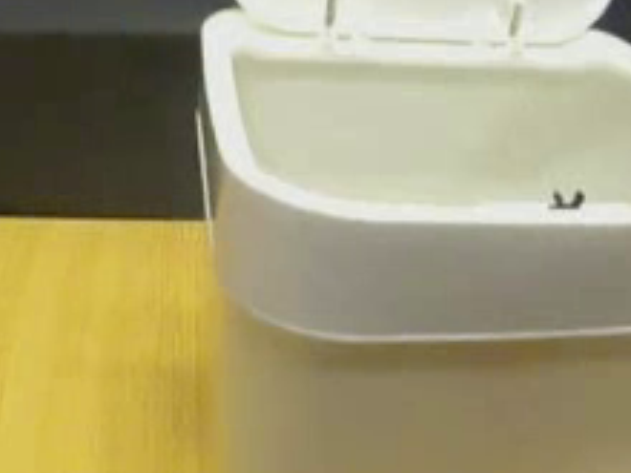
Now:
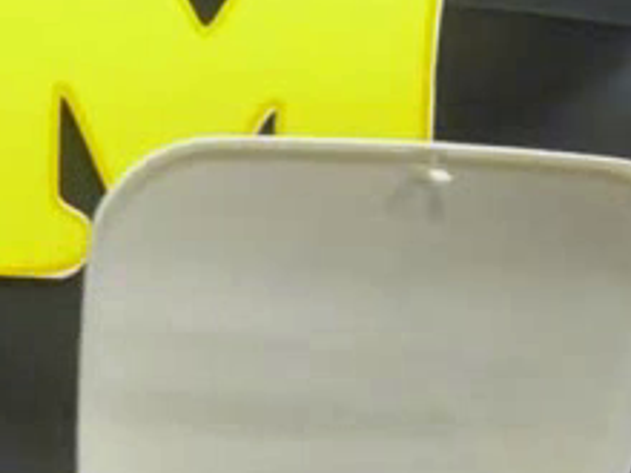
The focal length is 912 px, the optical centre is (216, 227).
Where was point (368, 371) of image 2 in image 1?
out of view
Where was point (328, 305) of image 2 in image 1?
out of view
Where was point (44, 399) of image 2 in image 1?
out of view
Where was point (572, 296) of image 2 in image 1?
out of view
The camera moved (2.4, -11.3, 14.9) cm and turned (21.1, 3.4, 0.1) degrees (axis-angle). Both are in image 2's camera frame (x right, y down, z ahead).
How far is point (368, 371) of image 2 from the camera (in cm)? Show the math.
Match in image 1: out of view, so can't triangulate
Estimated depth: about 26.3 cm
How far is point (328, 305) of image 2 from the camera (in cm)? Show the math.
Match in image 1: out of view, so can't triangulate
Estimated depth: about 25.4 cm
